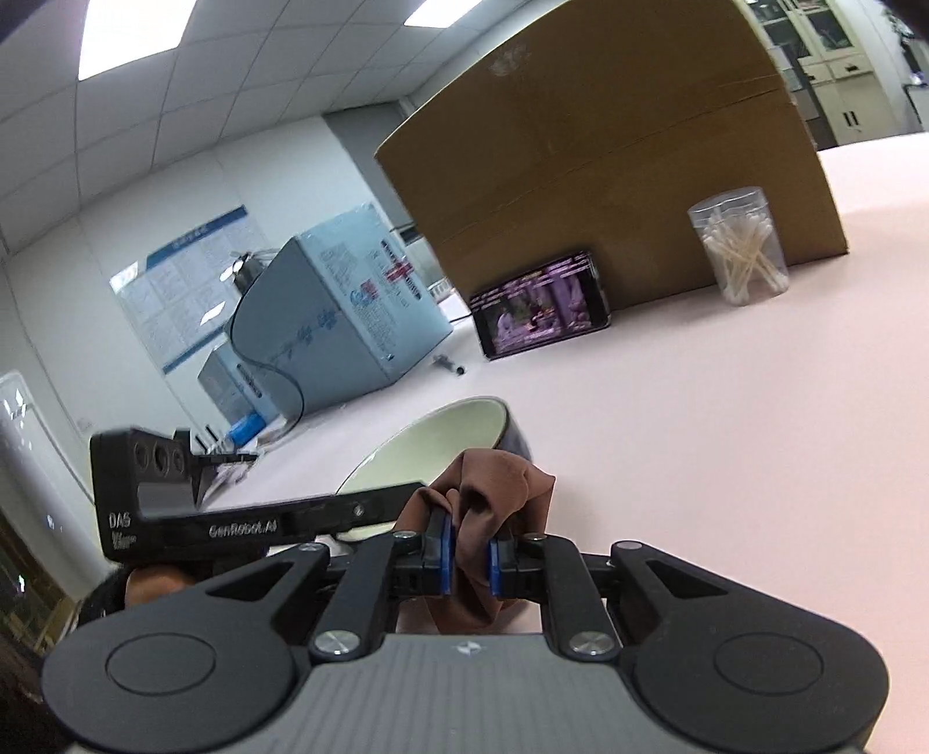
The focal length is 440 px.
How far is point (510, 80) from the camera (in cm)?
30.7
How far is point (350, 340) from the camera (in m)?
0.655
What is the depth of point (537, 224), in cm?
39.5
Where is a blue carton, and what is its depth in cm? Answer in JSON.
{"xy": [340, 315], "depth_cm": 63.0}
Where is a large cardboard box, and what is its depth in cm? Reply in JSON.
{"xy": [611, 116], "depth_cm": 28.4}
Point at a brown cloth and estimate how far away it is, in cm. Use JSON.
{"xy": [488, 488], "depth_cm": 11.4}
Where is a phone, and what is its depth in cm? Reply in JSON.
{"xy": [556, 302], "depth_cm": 41.6}
